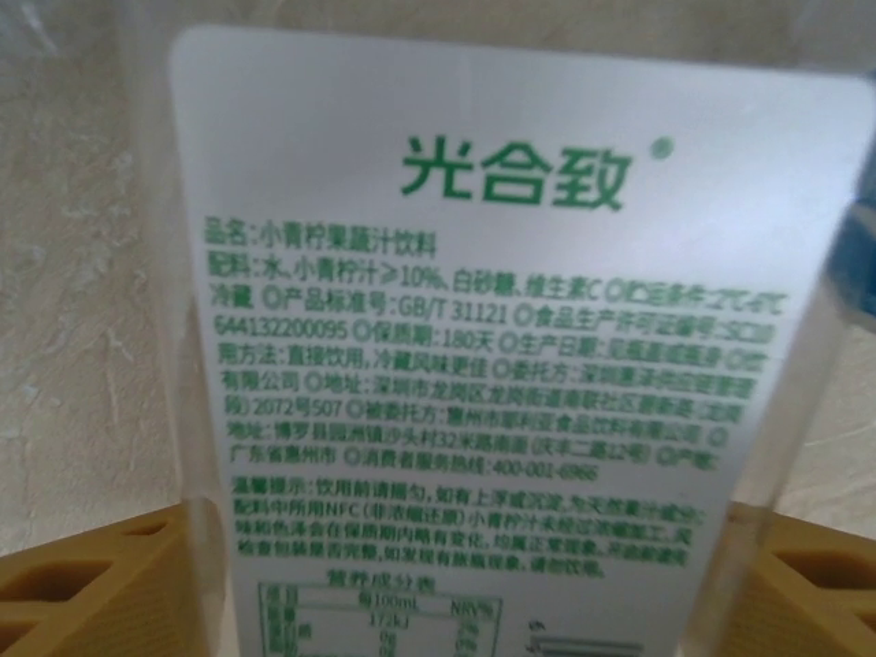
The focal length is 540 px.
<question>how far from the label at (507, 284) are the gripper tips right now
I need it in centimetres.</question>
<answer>6.2</answer>
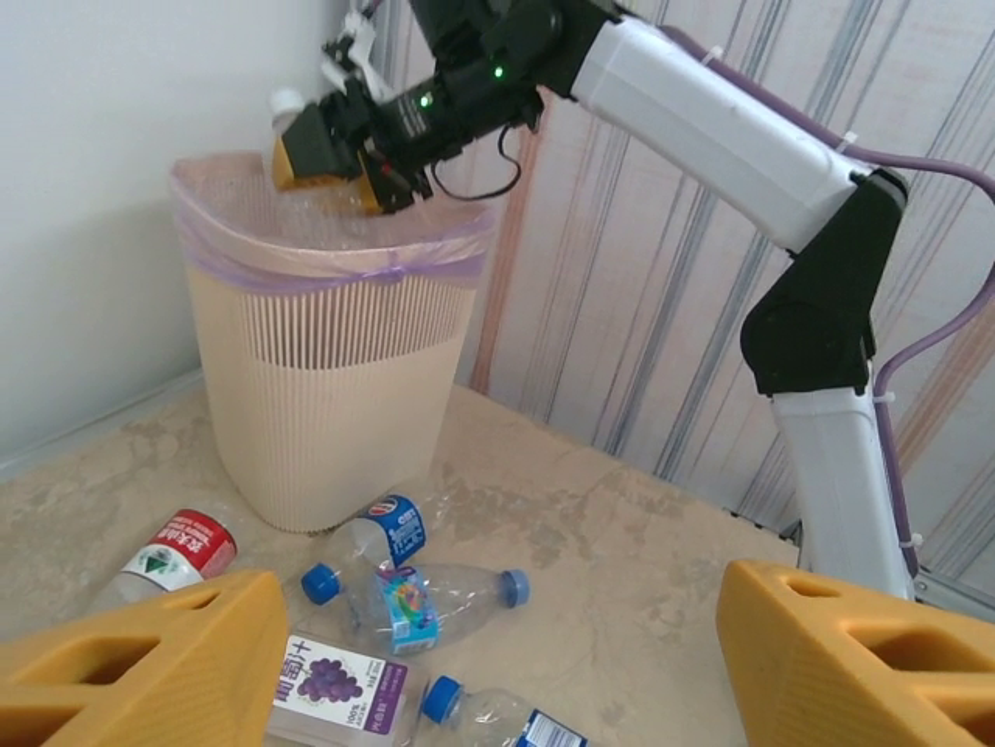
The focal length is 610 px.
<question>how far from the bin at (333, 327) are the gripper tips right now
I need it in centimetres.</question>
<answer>38.4</answer>
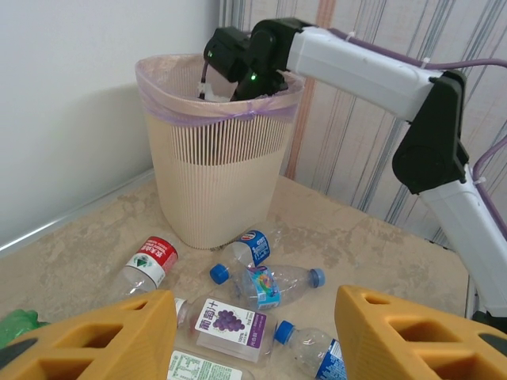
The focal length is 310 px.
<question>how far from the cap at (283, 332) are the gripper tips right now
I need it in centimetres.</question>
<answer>38.4</answer>
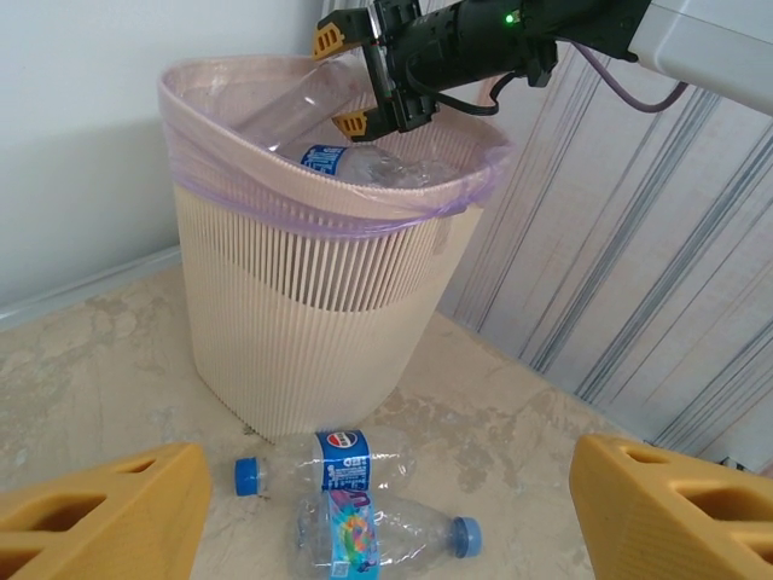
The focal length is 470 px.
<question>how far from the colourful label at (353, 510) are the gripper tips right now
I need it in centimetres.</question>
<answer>32.2</answer>
